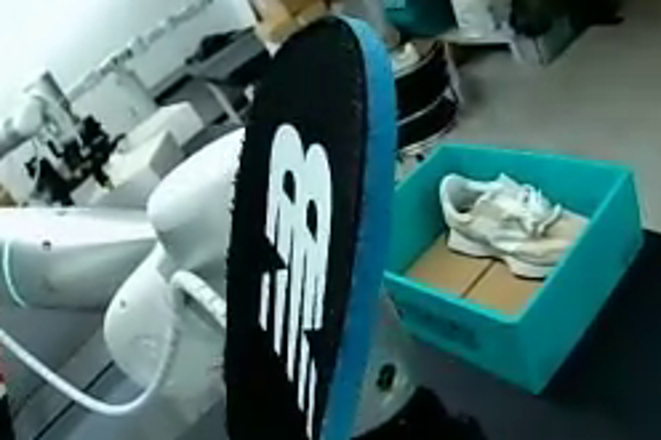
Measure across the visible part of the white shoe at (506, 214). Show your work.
Real size: about 11.9 cm
Endpoints: (490, 257), (518, 184)
Size in the image = sqrt((518 - 490)^2 + (257 - 184)^2) = 78 px
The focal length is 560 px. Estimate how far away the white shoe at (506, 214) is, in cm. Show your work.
Distance from the camera = focal length * real size / size in the image = 560 * 11.9 / 78 = 85.4 cm
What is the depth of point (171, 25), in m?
3.72
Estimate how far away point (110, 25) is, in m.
4.10
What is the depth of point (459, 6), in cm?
327.7
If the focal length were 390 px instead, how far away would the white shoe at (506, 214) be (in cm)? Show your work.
Distance from the camera = focal length * real size / size in the image = 390 * 11.9 / 78 = 59.5 cm
